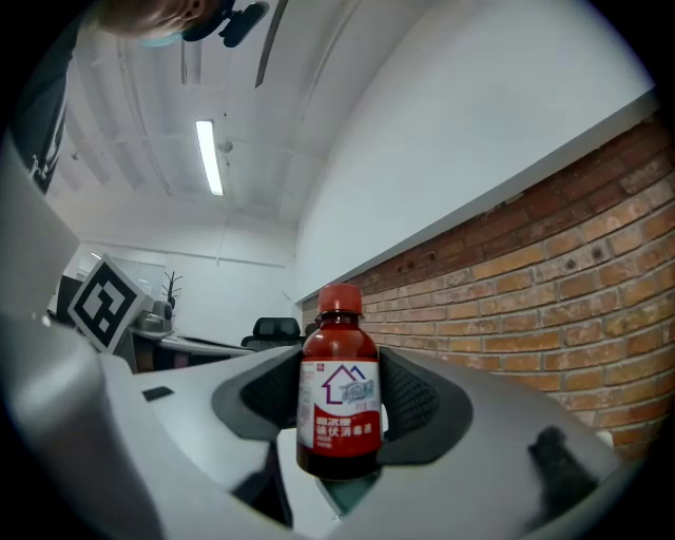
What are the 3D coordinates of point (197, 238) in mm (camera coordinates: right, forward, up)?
(-2780, 2490, 611)

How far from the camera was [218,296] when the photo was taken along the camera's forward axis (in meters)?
2.44

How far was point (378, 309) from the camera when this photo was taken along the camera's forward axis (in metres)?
0.91

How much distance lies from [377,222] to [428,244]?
271mm

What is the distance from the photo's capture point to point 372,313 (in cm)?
94.5

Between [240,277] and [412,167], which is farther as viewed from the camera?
[240,277]

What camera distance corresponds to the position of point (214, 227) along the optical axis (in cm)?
268.4

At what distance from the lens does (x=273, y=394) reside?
2.39 inches

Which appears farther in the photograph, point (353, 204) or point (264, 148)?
point (264, 148)

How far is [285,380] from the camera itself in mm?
71

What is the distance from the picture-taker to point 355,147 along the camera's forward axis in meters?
1.09

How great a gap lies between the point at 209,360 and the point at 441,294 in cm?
67.7

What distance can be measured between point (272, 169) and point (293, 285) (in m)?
2.06

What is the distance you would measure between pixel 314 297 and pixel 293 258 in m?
1.38

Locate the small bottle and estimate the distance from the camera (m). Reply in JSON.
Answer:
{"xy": [339, 388], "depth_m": 0.070}

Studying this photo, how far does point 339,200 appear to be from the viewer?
1293mm

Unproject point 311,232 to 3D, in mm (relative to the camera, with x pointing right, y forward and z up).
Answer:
(-380, 2096, 505)

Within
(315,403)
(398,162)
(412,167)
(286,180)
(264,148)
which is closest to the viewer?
(315,403)
